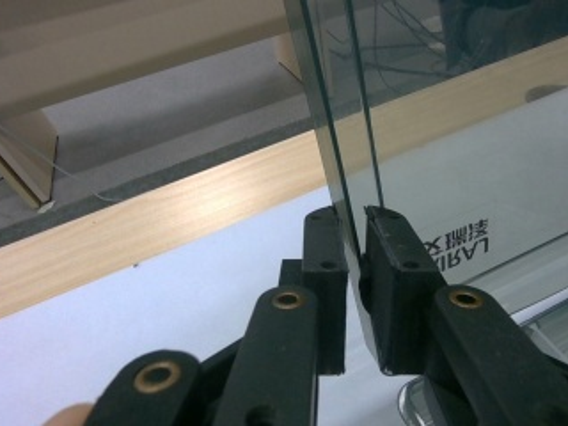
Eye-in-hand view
In this image, is the surface at x=499, y=309 over 40mm away from the camera?

yes

In this image, is the surface at x=96, y=242 over 100mm away from the camera?

yes

In this image, is the surface at x=240, y=258 over 300mm away from the camera?

no

In this image, is the surface at x=96, y=63 over 2900mm away from the camera?

no

In this image, is the surface at x=20, y=164 over 2000mm away from the camera?

no

In this image, is the surface at x=409, y=318 over 96mm away from the camera?

no

